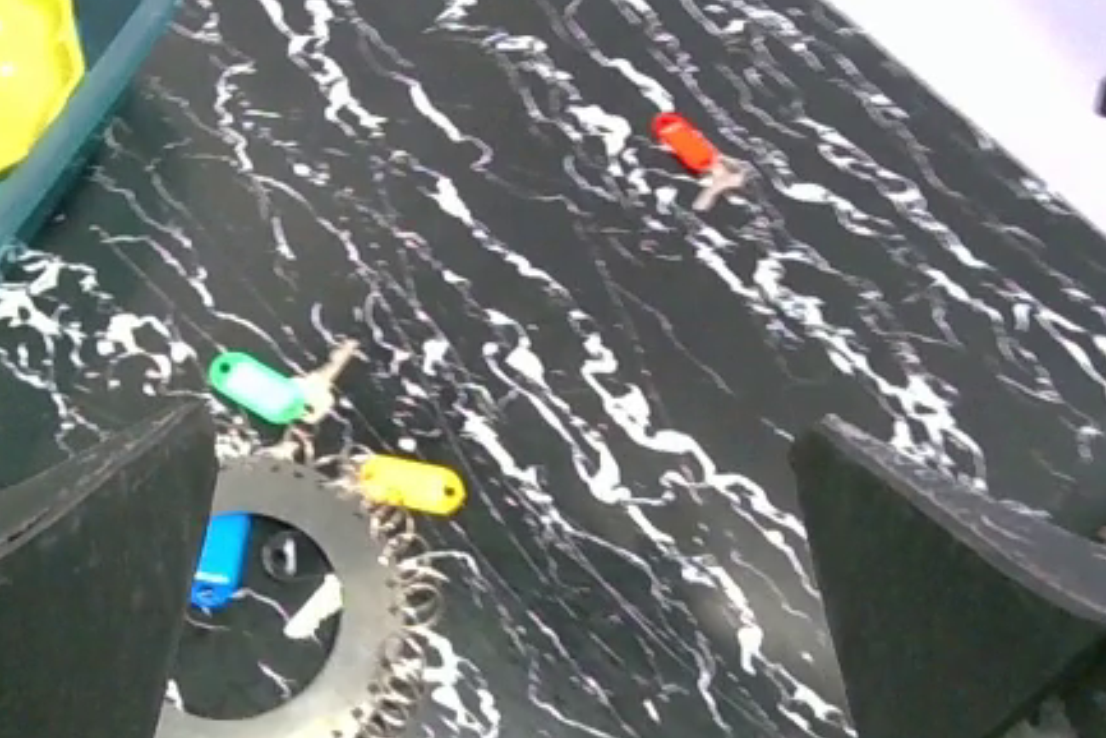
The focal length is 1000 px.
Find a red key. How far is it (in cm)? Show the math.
Location: (675, 128)
Opposite edges: (659, 114), (709, 165)
Span in pixels = √((709 − 659)² + (165 − 114)²) = 71 px
Real span ≈ 4.7 cm
Depth = focal length × real span / span in pixels = 1000 × 4.7 / 71 = 66.2 cm
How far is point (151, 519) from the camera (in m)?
0.123
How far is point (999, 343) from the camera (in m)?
0.622
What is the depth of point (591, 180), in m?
0.605
